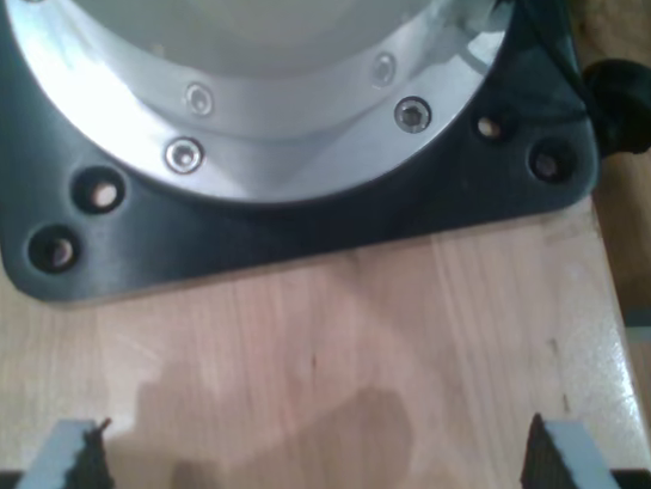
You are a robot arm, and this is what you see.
Operator: What is the distance between pixel 111,248 and pixel 158,239, measured point to point in centimetres?
Robot: 1.1 centimeters
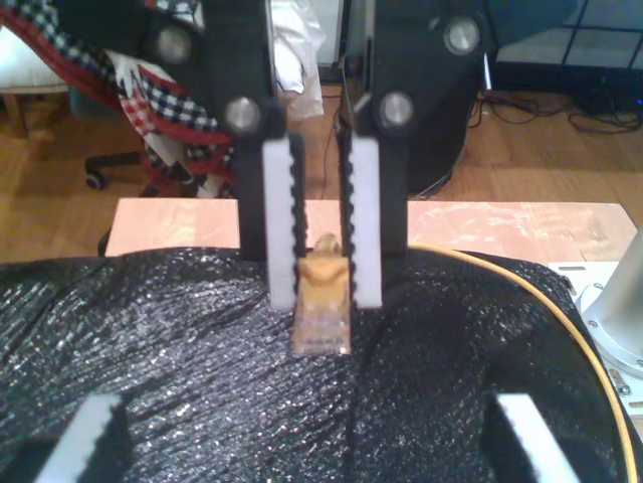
Operator: What is the distance between pixel 30,19 and pixel 184,77, measured point to point in centimetres?
Robot: 99.7 centimeters
